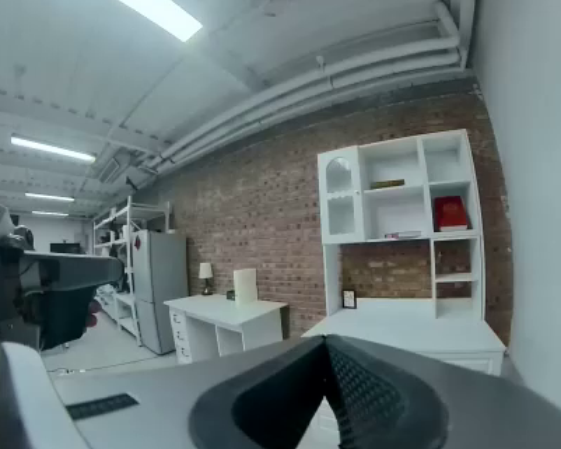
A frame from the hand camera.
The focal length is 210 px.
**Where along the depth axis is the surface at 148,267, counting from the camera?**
2.400 m

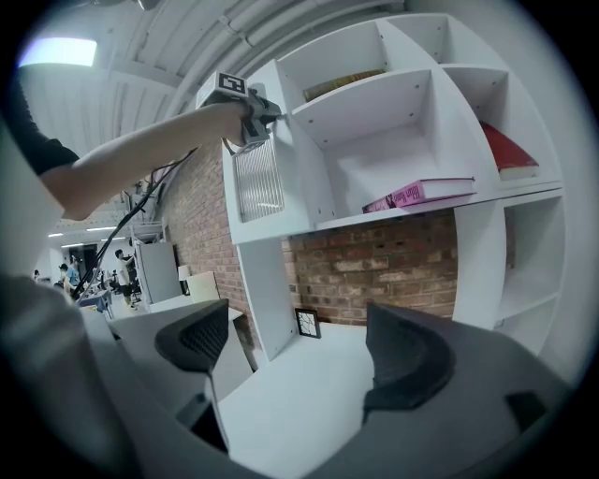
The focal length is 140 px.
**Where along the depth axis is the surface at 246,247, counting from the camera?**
0.494 m

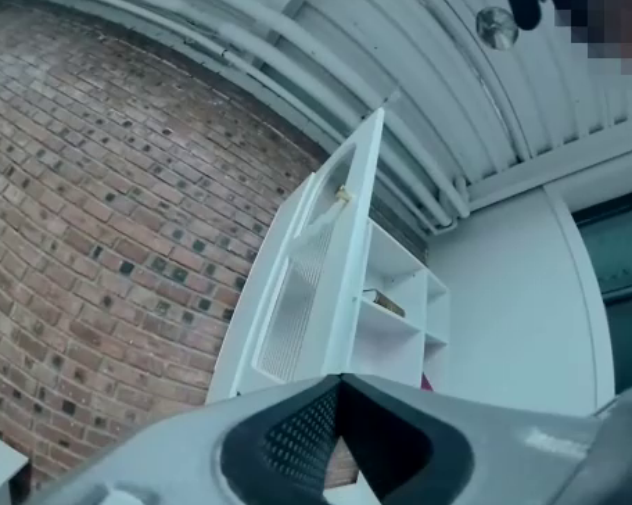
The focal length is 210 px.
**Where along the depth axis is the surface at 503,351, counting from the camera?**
0.849 m

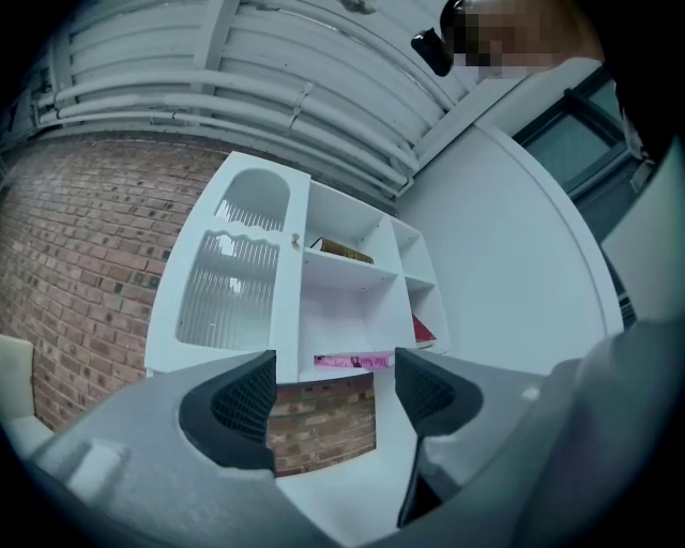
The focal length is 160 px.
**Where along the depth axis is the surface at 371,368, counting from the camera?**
0.376 m

